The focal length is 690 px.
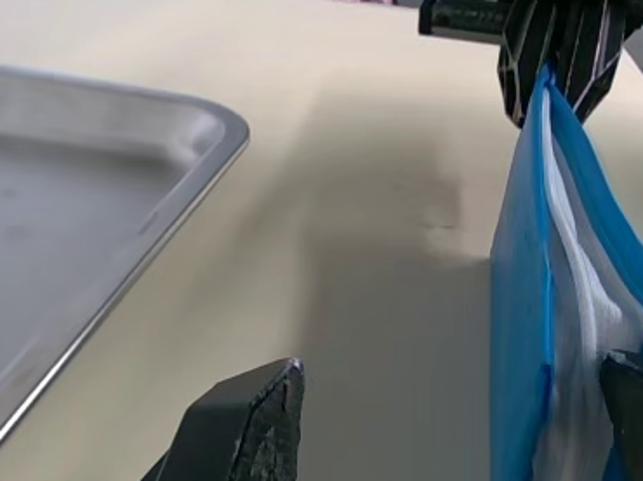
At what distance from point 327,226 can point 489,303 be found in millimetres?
78

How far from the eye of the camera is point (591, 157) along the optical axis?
0.142m

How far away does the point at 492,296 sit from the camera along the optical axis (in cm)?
23.4

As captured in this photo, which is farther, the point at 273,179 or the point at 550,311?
the point at 273,179

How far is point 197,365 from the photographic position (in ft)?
0.675

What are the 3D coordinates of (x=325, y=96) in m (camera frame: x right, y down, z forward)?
(0.004, -0.086, 0.425)

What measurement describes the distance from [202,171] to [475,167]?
0.142 meters

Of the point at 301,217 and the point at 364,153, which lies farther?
the point at 364,153

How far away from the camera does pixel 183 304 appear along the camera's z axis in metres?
0.233

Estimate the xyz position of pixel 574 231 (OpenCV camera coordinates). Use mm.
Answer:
(44, -2, 117)

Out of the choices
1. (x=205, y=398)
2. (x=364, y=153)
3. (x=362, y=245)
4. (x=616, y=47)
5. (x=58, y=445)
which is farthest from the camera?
(x=364, y=153)

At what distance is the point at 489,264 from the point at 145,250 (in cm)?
12.7

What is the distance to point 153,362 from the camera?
0.206m

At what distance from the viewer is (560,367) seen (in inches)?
3.87

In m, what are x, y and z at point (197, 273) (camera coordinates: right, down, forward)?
(-0.044, 0.012, 0.250)

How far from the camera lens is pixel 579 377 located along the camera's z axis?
0.317 ft

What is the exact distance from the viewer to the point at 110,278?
0.721 feet

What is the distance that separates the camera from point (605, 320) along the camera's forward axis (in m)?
0.098

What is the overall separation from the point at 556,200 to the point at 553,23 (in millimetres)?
124

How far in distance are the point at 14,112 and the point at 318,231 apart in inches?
7.01

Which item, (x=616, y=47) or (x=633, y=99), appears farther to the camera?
(x=633, y=99)

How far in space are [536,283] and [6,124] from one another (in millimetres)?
318

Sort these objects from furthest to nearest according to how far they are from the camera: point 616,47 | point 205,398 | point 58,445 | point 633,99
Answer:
point 633,99 → point 616,47 → point 58,445 → point 205,398
